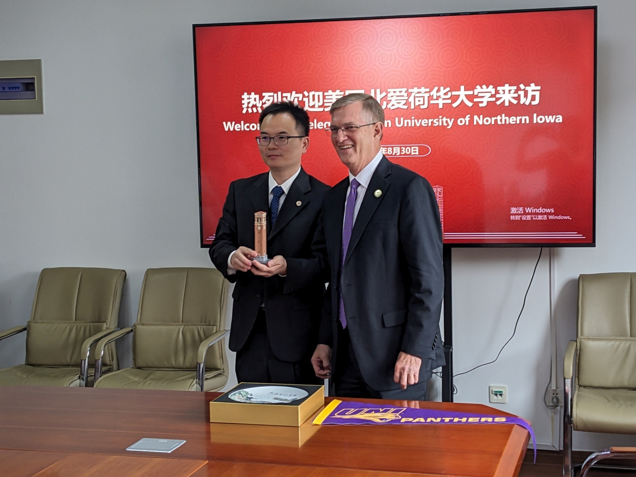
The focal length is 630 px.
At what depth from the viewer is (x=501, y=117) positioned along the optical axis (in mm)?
3244

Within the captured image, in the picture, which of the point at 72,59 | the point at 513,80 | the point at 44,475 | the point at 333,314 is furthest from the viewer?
the point at 72,59

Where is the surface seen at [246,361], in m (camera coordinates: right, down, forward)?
(-0.28, 0.48, 2.49)

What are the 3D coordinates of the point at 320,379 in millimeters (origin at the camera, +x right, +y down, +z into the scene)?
(11, 553, 2492)

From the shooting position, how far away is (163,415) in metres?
1.68

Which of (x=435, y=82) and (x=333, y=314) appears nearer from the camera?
(x=333, y=314)

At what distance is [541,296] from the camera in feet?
11.4

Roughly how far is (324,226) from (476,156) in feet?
4.22

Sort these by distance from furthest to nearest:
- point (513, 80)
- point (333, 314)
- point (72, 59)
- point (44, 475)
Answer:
point (72, 59), point (513, 80), point (333, 314), point (44, 475)

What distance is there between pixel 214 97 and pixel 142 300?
1248mm

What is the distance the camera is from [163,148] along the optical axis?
3811 millimetres

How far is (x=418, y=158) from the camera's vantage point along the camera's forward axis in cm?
333

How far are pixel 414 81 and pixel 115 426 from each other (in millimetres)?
2376

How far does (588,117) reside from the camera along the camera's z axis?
10.4ft

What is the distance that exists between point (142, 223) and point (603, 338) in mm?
2678

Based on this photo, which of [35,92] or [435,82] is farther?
[35,92]

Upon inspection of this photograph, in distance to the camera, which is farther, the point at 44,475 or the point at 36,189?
the point at 36,189

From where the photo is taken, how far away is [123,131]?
12.6 ft

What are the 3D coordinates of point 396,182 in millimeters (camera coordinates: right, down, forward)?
(270, -195, 2193)

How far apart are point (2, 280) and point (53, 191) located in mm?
678

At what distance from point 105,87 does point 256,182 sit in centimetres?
168

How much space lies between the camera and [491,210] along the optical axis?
10.8 ft

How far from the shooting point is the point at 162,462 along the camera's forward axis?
1.35 metres
